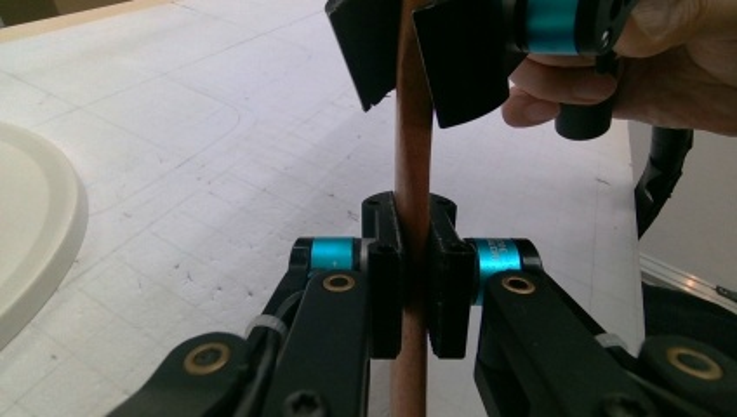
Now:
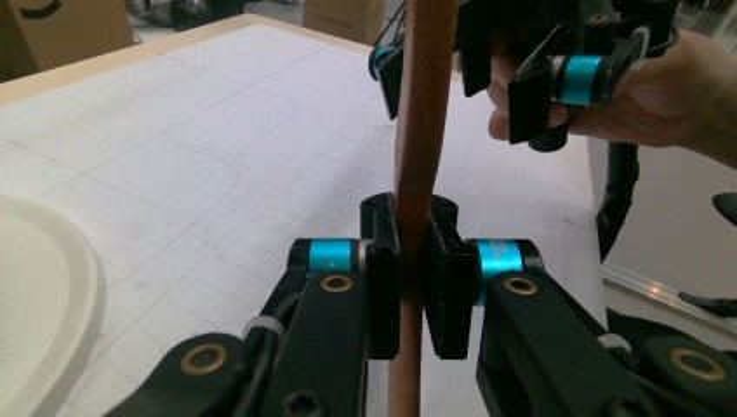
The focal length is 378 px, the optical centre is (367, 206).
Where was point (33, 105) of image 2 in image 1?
[38, 42]
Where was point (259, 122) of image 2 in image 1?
[269, 68]
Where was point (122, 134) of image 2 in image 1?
[124, 73]
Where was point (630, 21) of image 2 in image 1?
out of view
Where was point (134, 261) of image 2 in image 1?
[121, 192]
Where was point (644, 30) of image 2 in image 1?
out of view
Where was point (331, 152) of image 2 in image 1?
[342, 99]
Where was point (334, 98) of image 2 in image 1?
hidden
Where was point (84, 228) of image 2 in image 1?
[73, 158]
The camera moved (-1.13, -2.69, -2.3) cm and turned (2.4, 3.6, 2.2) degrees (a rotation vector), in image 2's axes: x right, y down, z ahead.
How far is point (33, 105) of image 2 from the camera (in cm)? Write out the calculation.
Same point in image 1: (38, 42)
Lens distortion: small
Without the rotation = (38, 42) rotated by (-2.4, -3.6, -2.2) degrees = (-6, 65)
Shift in y = 65 - 105 = -40 px
Pixels from centre = 65 - 206 = -141 px
Depth = (focal length * move down - pixels from centre * move ahead) / shift = (378 * (-2.69) - (-141) * (-2.3)) / (-40) = (-1016.82 - 324.3) / (-40) = -1341.12 / (-40) = 33.5 cm
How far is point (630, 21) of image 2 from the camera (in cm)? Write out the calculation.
Same point in image 1: out of view, so can't triangulate
Depth by eye ~ 15.4 cm
